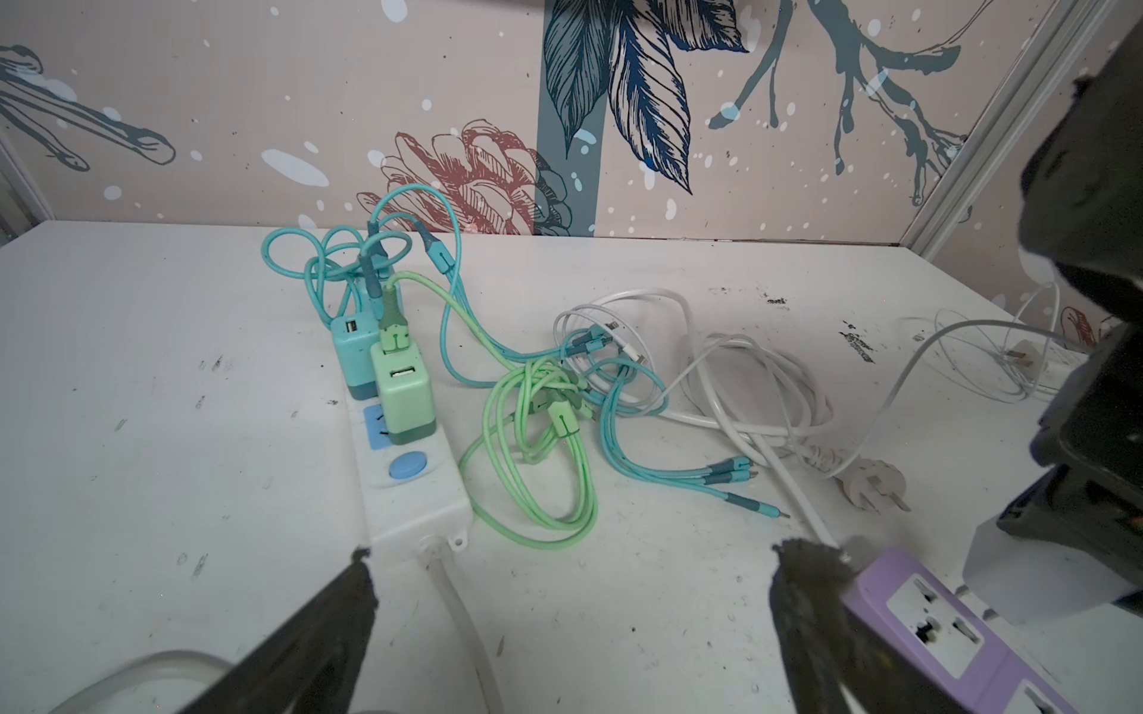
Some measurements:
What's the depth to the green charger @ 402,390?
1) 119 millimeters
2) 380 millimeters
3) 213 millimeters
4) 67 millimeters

3

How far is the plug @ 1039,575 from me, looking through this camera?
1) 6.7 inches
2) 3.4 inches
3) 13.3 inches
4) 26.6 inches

1

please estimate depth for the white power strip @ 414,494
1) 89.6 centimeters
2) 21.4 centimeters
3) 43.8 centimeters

2

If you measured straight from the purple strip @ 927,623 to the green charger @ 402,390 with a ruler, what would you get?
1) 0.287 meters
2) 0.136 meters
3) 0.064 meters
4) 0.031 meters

1

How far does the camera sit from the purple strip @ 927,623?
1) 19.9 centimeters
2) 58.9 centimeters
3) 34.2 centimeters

1

